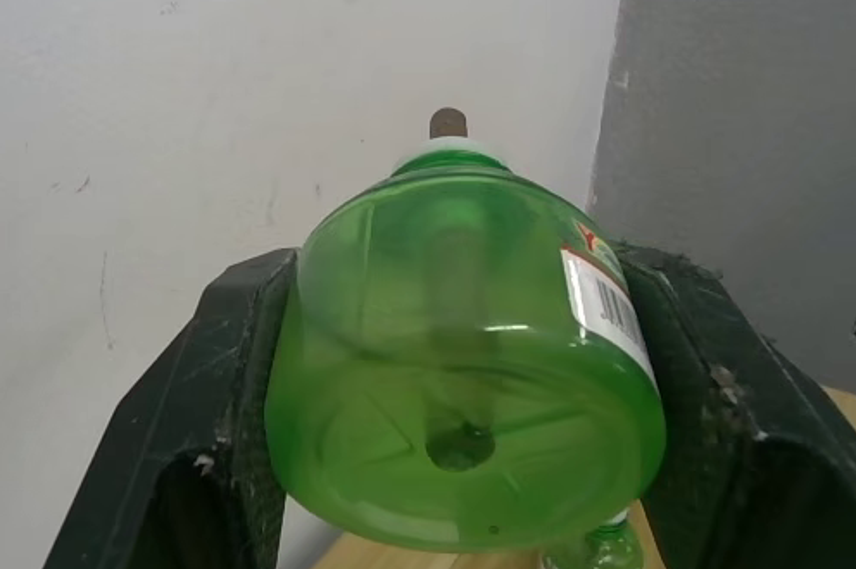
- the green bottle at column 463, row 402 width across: 4.2 cm
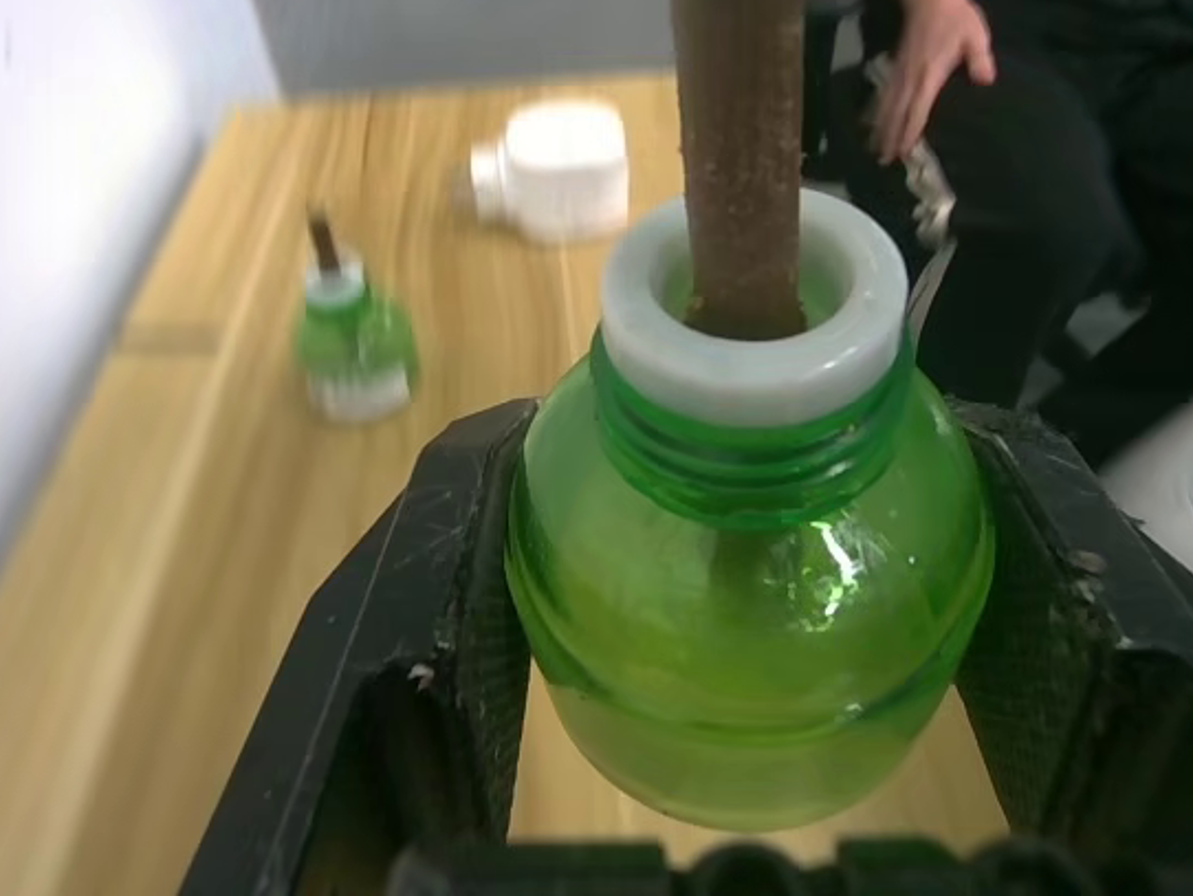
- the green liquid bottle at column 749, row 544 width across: 4.0 cm
